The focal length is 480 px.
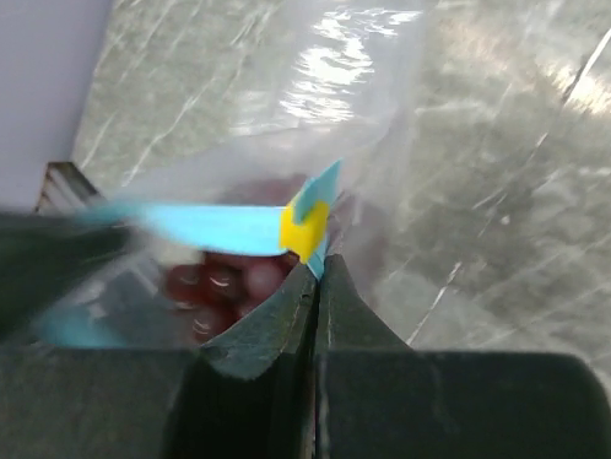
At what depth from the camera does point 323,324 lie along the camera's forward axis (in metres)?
0.092

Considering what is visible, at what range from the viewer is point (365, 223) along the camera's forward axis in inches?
14.92

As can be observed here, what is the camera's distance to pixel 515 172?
0.993ft

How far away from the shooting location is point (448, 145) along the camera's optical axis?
33.0cm

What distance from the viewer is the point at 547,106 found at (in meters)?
0.287

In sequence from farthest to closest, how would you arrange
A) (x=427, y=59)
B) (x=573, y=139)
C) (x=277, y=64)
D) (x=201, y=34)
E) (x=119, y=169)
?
(x=119, y=169)
(x=201, y=34)
(x=277, y=64)
(x=427, y=59)
(x=573, y=139)

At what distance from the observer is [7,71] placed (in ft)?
1.885

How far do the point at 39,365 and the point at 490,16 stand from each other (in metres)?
0.337

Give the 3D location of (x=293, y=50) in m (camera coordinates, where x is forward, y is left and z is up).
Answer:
(0.407, 0.010, 0.153)

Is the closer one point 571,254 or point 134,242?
point 134,242

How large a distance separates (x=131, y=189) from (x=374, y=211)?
32.9 cm

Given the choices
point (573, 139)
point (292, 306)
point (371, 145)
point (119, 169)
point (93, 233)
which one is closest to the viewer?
point (292, 306)

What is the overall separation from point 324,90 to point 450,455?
384 millimetres

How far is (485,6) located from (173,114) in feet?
1.100

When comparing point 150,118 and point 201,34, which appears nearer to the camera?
point 201,34

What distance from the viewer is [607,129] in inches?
10.52

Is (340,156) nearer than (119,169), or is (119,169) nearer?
(340,156)

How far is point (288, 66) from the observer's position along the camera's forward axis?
41.2 centimetres

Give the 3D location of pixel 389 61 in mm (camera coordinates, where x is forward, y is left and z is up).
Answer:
(352, -63, 125)

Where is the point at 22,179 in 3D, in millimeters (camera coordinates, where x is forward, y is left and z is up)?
(671, 381, 68)

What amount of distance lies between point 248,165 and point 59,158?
1.209 feet

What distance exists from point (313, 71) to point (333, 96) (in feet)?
0.097

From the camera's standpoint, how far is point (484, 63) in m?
0.309
